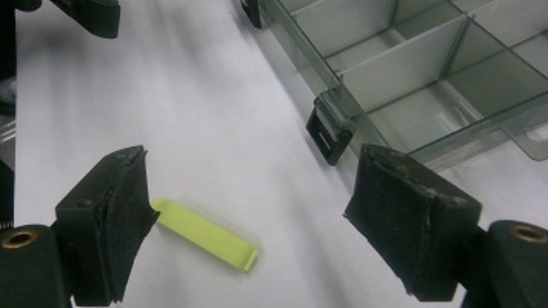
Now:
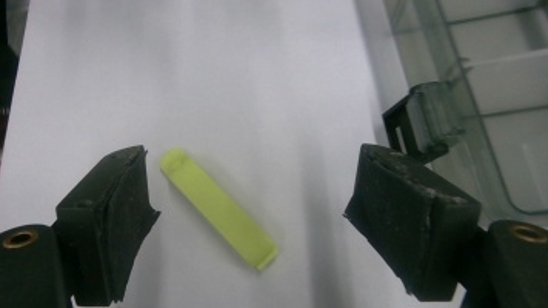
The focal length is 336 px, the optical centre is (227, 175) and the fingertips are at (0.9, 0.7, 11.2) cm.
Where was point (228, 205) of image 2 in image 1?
[208, 227]
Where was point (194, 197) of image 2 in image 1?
[180, 229]
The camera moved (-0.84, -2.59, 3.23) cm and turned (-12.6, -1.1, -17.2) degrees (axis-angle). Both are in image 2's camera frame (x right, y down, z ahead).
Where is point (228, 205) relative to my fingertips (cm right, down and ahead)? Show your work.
Match in image 1: (208, 227)
Lens distortion: small
Without the rotation = (208, 227) rotated by (12.6, 1.1, 17.2) degrees = (211, 147)
Shift in y = 147 - 205 = -58 px
Pixels from centre = 147 - 175 = -28 px
Depth = (focal length · move down - pixels from centre · move ahead) / shift = (336 · (-2.59) - (-28) · 3.23) / (-58) = (-870.24 - (-90.44)) / (-58) = -779.8 / (-58) = 13.4 cm
Right of the camera = (x - centre x) · depth / focal length = (228 - 227) · 13.4 / 336 = 0.0 cm
Down from the camera = (y - centre y) · depth / focal length = (205 - 175) · 13.4 / 336 = 1.2 cm
Offset = (right, down, depth) - fingertips = (0.0, 1.2, 13.4) - (0.9, 0.7, 11.2) = (-0.9, 0.5, 2.2) cm
Between the fingers? no
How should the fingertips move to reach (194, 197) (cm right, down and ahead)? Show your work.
Match in image 1: (180, 229)
Lens distortion: small
Without the rotation = (180, 229) rotated by (12.6, 1.1, 17.2) degrees = (184, 140)
Shift in y = 140 - 197 = -57 px
Pixels from centre = 140 - 175 = -35 px
Depth = (focal length · move down - pixels from centre · move ahead) / shift = (336 · (-2.59) - (-35) · 3.23) / (-57) = (-870.24 - (-113.05)) / (-57) = -757.19 / (-57) = 13.3 cm
Right of the camera = (x - centre x) · depth / focal length = (194 - 227) · 13.3 / 336 = -1.3 cm
Down from the camera = (y - centre y) · depth / focal length = (197 - 175) · 13.3 / 336 = 0.9 cm
Offset = (right, down, depth) - fingertips = (-1.3, 0.9, 13.3) - (0.9, 0.7, 11.2) = (-2.2, 0.2, 2.1) cm
Between the fingers? no
